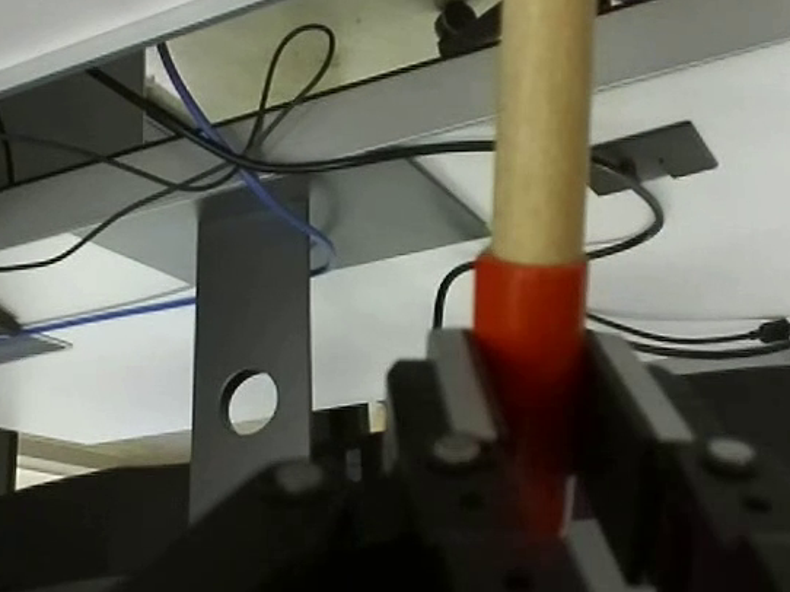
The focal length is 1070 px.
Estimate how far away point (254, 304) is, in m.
0.654
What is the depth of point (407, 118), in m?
0.591
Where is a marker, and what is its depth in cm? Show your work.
Location: (544, 48)
Endpoints: (495, 143), (587, 147)
Apparent size = sqrt((587 - 495)^2 + (147 - 143)^2) = 92 px
True size: about 1.3 cm
Distance from the camera = focal length * true size / apparent size = 1070 * 1.3 / 92 = 15.1 cm
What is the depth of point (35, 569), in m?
0.800
